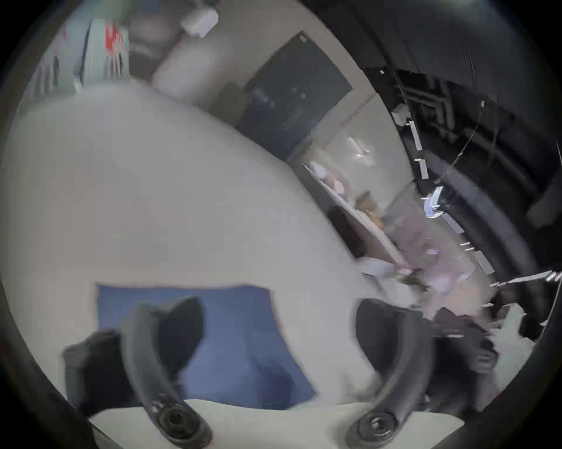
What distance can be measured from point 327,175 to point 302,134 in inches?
35.55

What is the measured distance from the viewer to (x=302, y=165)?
2.94m

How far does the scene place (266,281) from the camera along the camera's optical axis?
29.9 cm

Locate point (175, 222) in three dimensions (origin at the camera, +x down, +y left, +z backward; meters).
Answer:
(-0.004, 0.181, -0.248)

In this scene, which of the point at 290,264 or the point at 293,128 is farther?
the point at 293,128

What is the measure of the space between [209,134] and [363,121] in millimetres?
3458

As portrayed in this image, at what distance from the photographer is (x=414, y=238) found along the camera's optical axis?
5.53 metres

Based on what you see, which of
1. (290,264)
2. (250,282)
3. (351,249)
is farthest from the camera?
(351,249)

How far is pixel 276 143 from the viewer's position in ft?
9.26

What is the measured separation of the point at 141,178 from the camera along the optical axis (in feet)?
0.80

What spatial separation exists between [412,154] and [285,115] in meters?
3.92

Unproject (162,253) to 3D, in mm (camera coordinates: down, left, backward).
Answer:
(41, 170, -196)

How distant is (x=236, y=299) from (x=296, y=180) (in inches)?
42.74

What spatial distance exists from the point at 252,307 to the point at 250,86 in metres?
2.91

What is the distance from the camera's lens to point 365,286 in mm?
634

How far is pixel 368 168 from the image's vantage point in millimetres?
3740

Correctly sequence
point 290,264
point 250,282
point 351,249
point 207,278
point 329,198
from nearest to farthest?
1. point 207,278
2. point 250,282
3. point 290,264
4. point 351,249
5. point 329,198

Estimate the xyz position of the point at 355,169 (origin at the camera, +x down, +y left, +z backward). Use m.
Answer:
(-1.336, -1.787, -3.656)

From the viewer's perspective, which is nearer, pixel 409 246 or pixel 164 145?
pixel 164 145

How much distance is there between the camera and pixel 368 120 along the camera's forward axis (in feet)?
9.22

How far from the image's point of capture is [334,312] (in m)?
0.36

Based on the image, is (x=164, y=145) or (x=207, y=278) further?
(x=164, y=145)

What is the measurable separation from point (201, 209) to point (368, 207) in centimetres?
514.2
